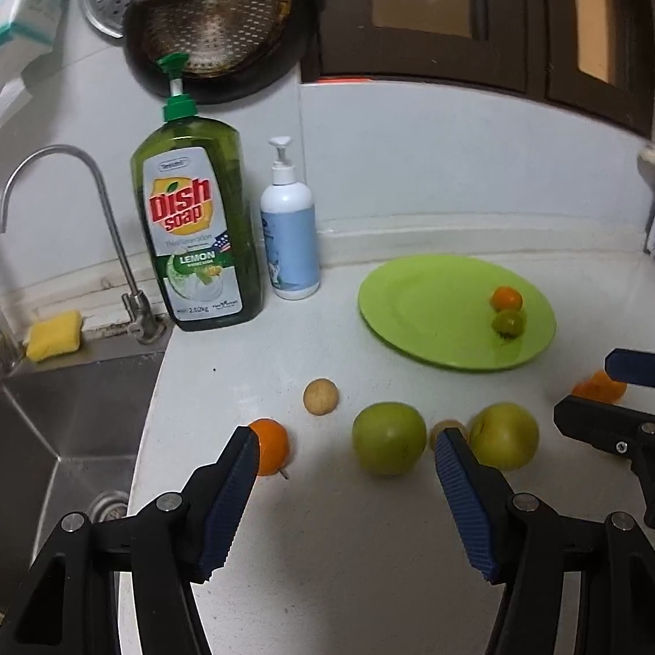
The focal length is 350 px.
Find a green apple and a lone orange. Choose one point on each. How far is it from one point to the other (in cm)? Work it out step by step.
Green apple: pixel (389, 439), depth ~ 21.2 cm
Lone orange: pixel (271, 446), depth ~ 22.0 cm
Offset across the image ~ 7.6 cm
Depth offset = 22.0 - 21.2 = 0.8 cm
Distance = sqrt(offset across the image**2 + depth offset**2) = sqrt(7.6**2 + 0.8**2) = 7.6 cm
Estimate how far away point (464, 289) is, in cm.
41.5
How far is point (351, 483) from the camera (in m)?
0.23
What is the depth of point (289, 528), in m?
0.20
